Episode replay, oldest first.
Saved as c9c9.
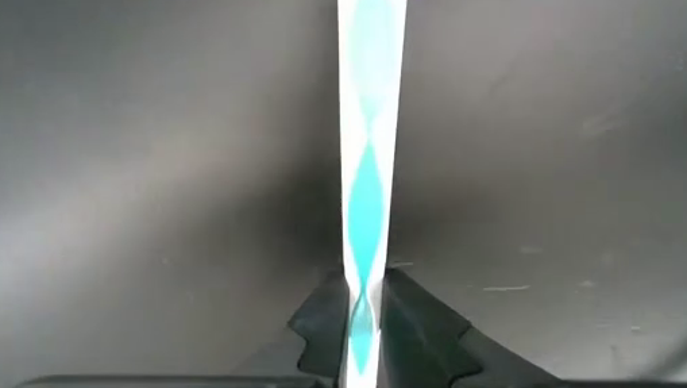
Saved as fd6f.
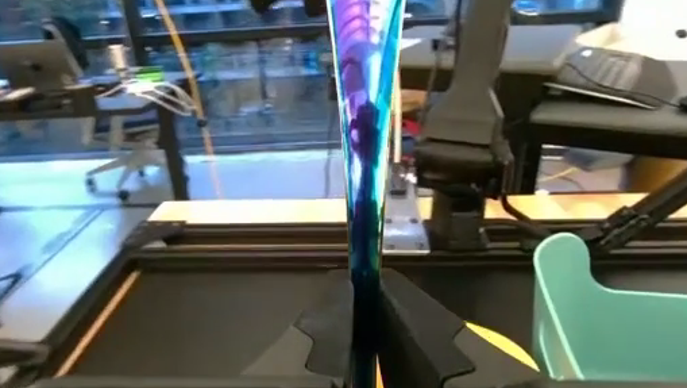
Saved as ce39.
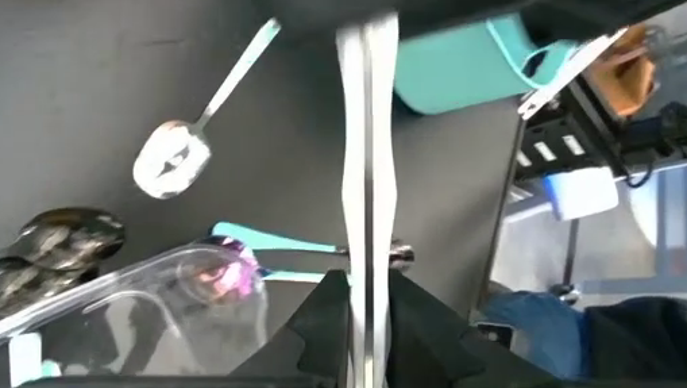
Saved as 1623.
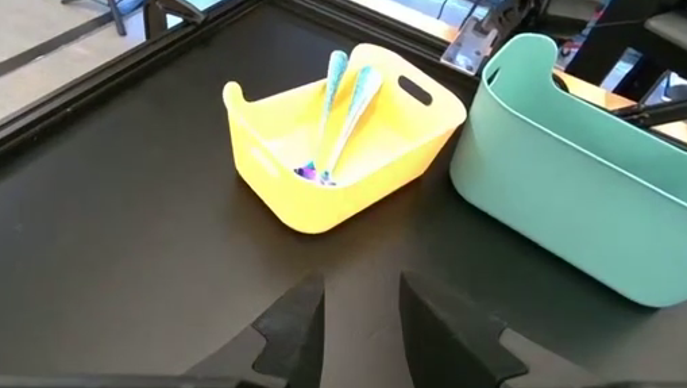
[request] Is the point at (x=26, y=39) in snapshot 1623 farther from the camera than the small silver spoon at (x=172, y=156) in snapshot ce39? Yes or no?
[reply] yes
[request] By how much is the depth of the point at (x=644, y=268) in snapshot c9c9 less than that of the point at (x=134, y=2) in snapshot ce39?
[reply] 120 mm
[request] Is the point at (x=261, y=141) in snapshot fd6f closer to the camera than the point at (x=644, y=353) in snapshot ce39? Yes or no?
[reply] no
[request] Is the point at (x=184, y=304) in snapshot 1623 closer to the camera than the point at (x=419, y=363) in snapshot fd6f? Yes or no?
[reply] no
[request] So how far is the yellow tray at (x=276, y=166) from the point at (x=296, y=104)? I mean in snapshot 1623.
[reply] 126 mm
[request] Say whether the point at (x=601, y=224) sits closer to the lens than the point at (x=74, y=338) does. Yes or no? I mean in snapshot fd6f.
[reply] no
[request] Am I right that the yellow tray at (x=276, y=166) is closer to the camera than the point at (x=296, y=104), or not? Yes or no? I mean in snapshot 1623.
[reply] yes
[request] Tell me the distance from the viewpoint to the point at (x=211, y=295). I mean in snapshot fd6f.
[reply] 427 mm
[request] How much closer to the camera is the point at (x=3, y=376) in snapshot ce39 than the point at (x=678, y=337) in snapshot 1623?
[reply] 198 mm
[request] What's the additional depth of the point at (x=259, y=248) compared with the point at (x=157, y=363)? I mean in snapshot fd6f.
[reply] 135 mm
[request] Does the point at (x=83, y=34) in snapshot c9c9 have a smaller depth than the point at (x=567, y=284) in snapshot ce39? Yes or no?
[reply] yes
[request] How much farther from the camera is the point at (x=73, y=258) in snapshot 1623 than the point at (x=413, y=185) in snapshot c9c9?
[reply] 164 mm
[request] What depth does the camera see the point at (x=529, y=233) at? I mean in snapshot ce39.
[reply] 1999 mm
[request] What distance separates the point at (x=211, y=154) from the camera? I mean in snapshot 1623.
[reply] 406 mm
